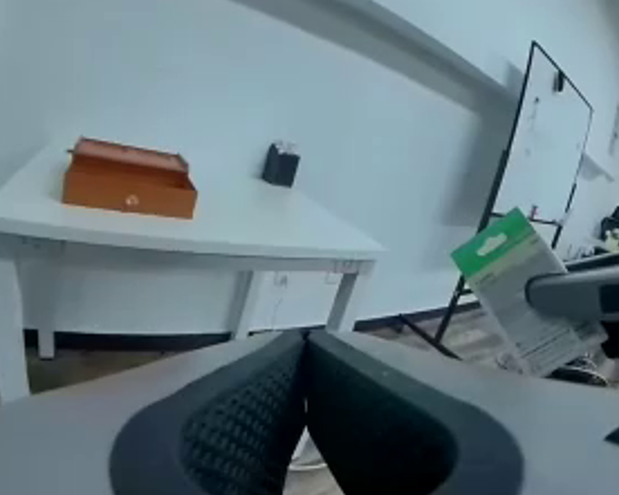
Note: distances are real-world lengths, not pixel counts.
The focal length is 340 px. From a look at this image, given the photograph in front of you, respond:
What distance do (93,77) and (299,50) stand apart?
2.621ft

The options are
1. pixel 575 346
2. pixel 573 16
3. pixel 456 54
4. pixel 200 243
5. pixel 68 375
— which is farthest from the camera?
pixel 573 16

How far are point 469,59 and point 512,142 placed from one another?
1.759 feet

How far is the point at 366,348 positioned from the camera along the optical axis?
0.10 m

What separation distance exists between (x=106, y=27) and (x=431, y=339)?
2349 mm

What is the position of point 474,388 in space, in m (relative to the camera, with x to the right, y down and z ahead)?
(0.039, 0.035, 0.078)

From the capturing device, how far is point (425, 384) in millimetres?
82

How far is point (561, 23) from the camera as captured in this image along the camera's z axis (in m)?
1.89

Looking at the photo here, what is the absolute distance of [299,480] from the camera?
1149mm

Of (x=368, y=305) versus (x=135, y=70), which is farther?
(x=368, y=305)

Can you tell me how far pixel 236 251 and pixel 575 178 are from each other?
2990mm

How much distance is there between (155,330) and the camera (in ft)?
4.71

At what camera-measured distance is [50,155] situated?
822mm

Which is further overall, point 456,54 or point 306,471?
point 456,54

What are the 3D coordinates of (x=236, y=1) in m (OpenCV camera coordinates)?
(-0.274, -0.899, 1.016)

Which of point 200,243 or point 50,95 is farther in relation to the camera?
point 50,95

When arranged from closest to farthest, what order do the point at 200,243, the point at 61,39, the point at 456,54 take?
1. the point at 200,243
2. the point at 61,39
3. the point at 456,54

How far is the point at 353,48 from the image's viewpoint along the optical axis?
4.349 feet

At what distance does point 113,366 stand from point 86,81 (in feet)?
3.70

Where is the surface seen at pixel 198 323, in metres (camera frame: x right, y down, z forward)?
(-0.499, 0.357, 1.525)

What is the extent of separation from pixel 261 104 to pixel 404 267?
136.3cm

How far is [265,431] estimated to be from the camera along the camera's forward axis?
0.312 ft

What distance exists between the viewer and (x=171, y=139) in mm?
1136
